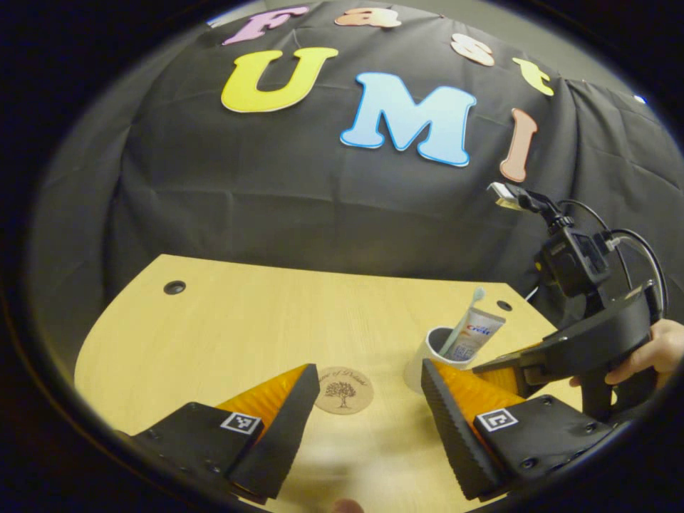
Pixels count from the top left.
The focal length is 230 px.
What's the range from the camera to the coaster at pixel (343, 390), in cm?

28.8 cm

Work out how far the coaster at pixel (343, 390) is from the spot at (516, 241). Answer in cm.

89.6 cm

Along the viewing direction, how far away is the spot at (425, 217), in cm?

70.1 cm

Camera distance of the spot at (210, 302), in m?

0.423 m

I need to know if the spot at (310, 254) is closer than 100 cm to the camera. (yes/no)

Yes

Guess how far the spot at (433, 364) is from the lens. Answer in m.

0.123 m

